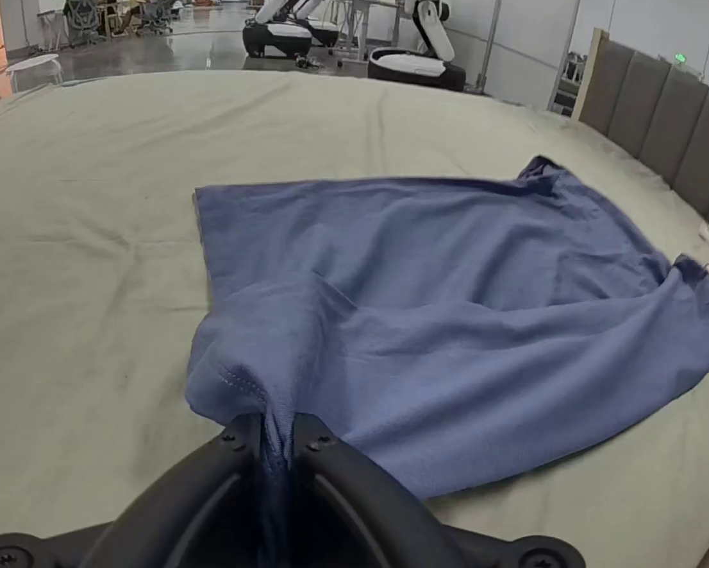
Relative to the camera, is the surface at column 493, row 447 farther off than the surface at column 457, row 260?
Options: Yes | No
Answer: No
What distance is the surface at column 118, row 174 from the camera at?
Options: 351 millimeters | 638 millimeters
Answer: 351 millimeters
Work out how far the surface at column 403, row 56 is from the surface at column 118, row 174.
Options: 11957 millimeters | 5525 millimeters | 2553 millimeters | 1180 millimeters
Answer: 2553 millimeters
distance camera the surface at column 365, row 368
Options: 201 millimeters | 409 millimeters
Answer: 201 millimeters
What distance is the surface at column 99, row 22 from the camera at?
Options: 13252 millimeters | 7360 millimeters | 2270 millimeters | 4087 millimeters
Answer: 4087 millimeters
